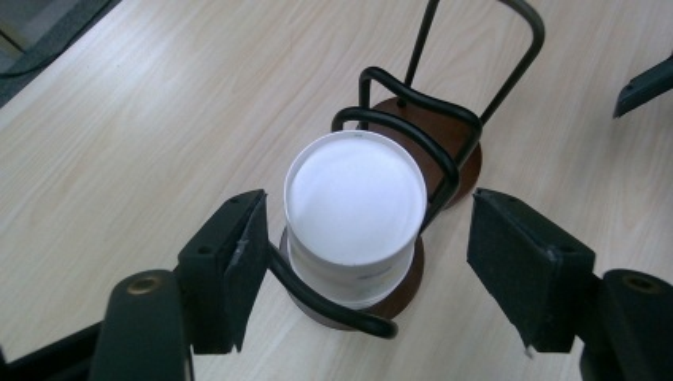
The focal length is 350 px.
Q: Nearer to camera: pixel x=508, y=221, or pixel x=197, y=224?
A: Pixel x=508, y=221.
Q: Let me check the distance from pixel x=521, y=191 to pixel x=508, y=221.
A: 22.9 centimeters.
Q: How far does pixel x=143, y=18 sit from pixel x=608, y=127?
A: 46.3 centimeters.
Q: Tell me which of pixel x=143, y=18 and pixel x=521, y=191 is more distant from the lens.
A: Pixel x=143, y=18.
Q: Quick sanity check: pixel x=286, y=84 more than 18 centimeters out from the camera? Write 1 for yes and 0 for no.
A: 1
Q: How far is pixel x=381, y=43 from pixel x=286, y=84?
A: 10.4 centimeters.
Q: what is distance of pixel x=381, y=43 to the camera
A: 34.0 centimeters.
